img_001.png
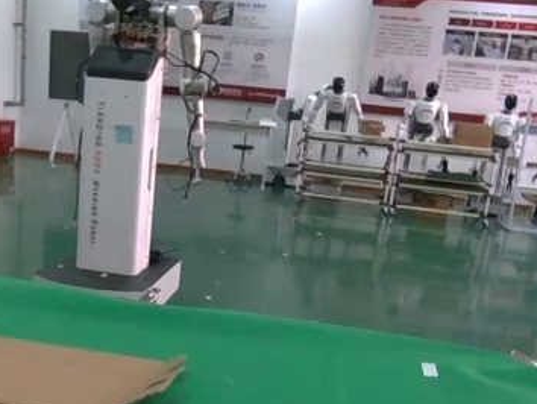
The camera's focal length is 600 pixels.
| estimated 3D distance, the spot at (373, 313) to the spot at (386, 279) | 0.65 m |
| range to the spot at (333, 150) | 6.41 m |
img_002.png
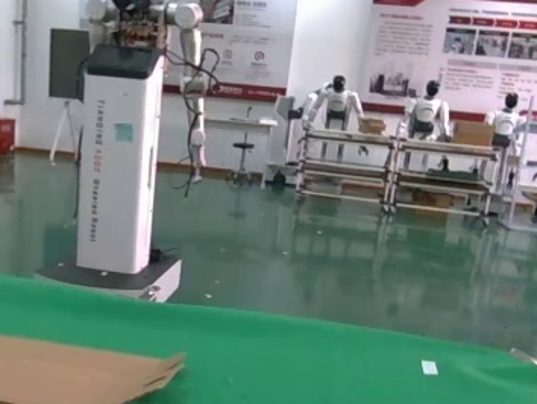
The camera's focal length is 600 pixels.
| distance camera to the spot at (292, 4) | 6.63 m |
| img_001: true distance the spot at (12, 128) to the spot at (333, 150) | 3.81 m |
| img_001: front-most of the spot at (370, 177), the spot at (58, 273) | the spot at (58, 273) |
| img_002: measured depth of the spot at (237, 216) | 5.08 m |
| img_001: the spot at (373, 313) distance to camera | 3.27 m |
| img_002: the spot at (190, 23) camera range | 2.57 m |
